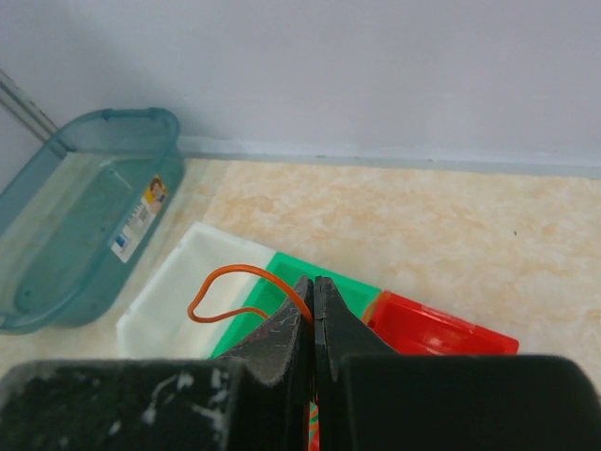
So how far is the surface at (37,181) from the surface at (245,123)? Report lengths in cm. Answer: 39.9cm.
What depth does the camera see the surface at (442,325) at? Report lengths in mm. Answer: 338mm.
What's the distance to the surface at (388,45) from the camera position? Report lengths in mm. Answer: 444mm.
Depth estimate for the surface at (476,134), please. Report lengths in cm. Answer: 50.0cm.
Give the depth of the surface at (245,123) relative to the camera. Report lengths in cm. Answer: 63.2cm.
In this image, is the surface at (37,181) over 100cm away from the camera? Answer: No.
